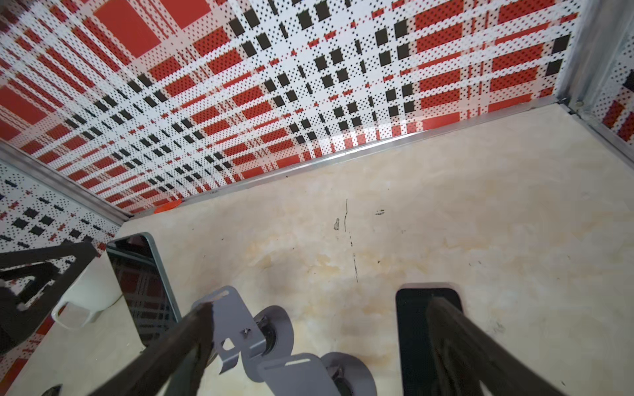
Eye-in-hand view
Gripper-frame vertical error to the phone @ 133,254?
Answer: down: 104 millimeters
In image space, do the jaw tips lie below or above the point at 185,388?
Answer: above
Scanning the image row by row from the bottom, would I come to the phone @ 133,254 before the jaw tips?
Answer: no
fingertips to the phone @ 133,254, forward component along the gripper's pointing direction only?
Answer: 158 millimeters
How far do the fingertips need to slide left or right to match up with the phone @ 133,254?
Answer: left: 242 millimeters
